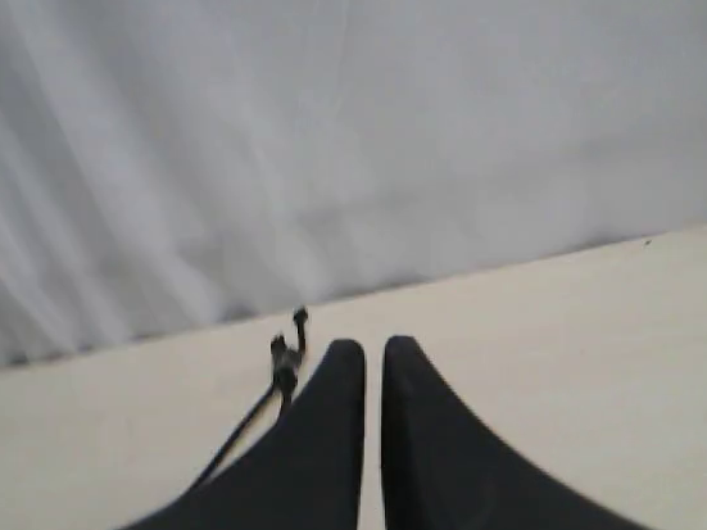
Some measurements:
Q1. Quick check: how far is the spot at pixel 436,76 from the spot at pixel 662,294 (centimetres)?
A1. 29.6 cm

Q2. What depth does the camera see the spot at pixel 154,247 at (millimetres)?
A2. 750 mm

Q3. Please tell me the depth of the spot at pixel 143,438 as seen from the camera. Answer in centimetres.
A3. 63.2 cm

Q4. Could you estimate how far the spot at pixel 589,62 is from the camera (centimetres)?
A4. 60.0 cm

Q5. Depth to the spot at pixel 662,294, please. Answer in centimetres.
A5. 58.9 cm

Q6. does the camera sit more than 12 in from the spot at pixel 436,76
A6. yes

